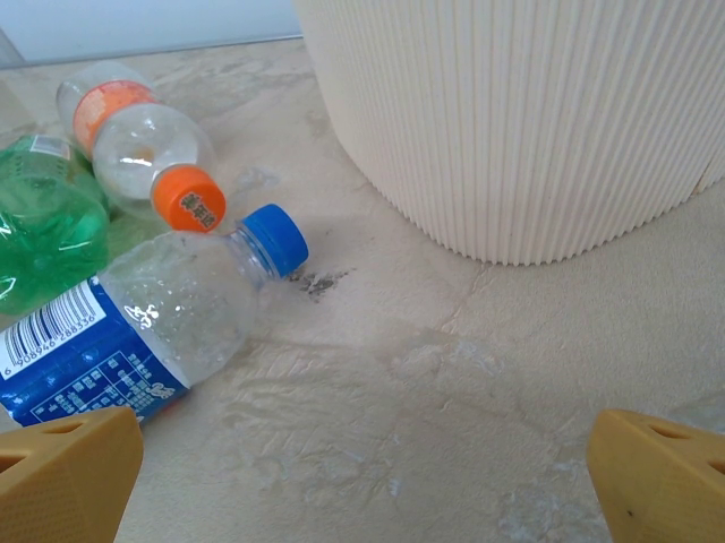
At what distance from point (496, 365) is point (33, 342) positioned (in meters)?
0.159

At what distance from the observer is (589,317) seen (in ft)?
0.574

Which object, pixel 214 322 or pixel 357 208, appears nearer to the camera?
pixel 214 322

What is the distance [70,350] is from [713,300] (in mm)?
230

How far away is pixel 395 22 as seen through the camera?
0.135 m

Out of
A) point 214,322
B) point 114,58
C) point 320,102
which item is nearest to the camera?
point 214,322

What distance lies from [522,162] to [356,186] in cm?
11.6

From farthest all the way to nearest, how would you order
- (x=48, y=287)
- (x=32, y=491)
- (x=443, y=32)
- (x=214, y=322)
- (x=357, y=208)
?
(x=357, y=208) > (x=48, y=287) > (x=214, y=322) > (x=443, y=32) > (x=32, y=491)

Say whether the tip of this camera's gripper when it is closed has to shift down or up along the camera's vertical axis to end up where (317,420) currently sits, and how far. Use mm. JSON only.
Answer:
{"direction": "down", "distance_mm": 23}

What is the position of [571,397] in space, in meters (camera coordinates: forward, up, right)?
(0.157, -0.046, 0.075)

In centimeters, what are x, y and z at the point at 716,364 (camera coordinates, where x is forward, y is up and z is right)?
(15.5, -3.4, 12.5)

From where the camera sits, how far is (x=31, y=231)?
0.598 feet

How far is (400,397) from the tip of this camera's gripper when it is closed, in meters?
0.077

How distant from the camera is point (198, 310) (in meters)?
0.164

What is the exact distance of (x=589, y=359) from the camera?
6.47 inches

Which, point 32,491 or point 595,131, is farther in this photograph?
point 595,131

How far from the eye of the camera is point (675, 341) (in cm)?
16.3

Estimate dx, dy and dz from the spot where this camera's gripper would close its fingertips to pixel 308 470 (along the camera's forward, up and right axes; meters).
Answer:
(0.064, -0.038, -0.019)

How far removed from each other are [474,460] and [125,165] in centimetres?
21.1

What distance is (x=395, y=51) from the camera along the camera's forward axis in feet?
0.472

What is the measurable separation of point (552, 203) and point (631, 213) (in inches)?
1.81

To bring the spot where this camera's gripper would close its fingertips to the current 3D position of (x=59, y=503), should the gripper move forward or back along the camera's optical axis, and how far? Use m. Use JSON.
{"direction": "back", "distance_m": 0.022}

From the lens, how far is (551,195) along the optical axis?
161 millimetres

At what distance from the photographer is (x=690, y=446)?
7.3cm

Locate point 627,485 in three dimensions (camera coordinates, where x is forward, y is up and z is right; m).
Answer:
(0.081, -0.040, 0.049)

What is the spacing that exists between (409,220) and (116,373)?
0.479ft

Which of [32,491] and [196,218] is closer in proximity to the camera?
[32,491]
